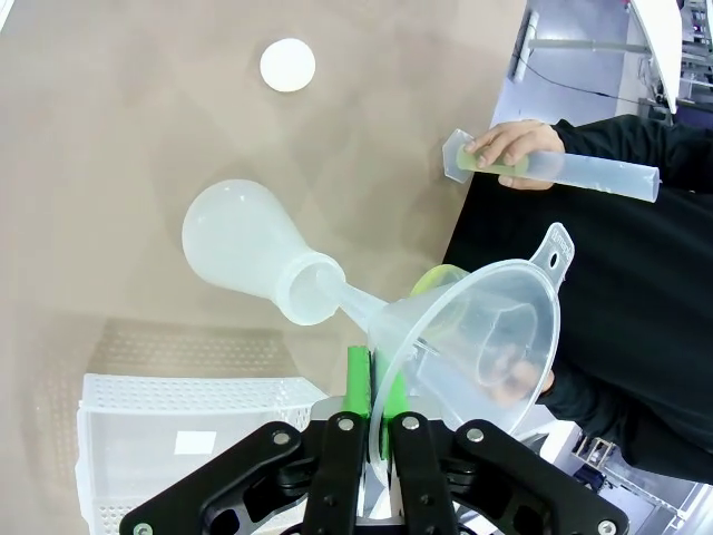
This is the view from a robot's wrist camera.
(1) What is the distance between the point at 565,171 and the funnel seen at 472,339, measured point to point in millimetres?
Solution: 313
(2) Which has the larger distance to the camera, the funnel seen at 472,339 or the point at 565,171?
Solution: point at 565,171
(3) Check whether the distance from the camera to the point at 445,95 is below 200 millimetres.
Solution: no
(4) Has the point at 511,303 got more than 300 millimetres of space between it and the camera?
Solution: no
